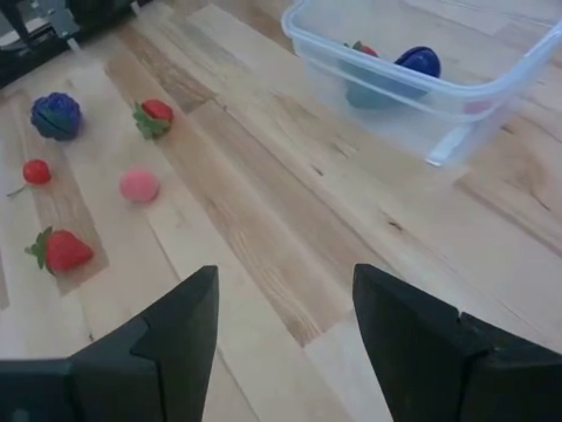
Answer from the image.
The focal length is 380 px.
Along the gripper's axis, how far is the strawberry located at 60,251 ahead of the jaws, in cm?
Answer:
17.8 cm
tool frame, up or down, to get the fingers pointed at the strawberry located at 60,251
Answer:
Down
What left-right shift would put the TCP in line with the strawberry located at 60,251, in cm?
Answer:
Left 16.4 cm
